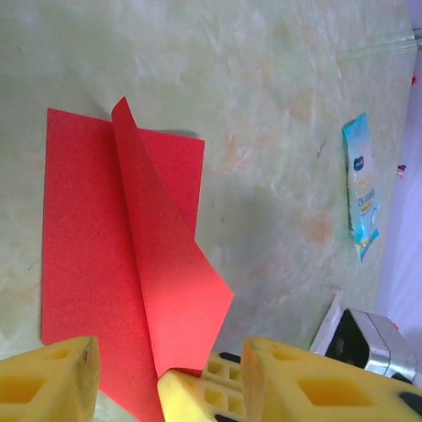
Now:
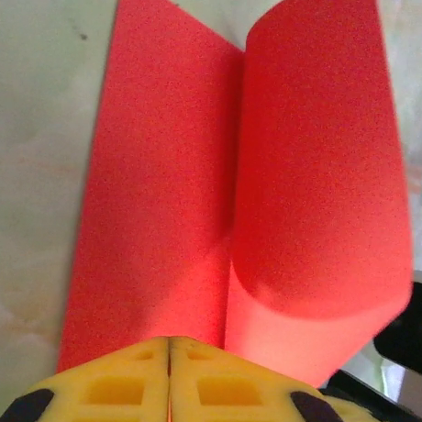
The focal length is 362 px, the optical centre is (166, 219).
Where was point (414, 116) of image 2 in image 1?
[309, 177]
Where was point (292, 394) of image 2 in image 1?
on the gripper
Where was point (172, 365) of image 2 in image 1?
on the gripper
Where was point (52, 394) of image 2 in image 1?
on the gripper
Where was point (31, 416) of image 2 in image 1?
on the gripper
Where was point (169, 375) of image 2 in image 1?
on the gripper
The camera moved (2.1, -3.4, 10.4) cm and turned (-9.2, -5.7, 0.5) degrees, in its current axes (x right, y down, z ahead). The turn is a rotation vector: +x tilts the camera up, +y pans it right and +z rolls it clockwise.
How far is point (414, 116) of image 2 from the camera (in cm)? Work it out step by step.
In image 1: (309, 177)
Lens distortion: small
With the camera's turn undone = (309, 177) rotated by (9.2, 5.7, -0.5) degrees = (358, 111)
Disparity in x = 358 - 414 = -56 px
Pixels from centre = 358 - 166 = 192 px
Depth = (focal length * move right - pixels from centre * move ahead) / disparity = (362 * 2.1 - 192 * 10.4) / (-56) = (760.2 - 1996.8) / (-56) = -1236.6 / (-56) = 22.1 cm
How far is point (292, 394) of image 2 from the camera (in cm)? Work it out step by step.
In image 1: it moves with the camera, so can't triangulate
Depth ≈ 6.3 cm
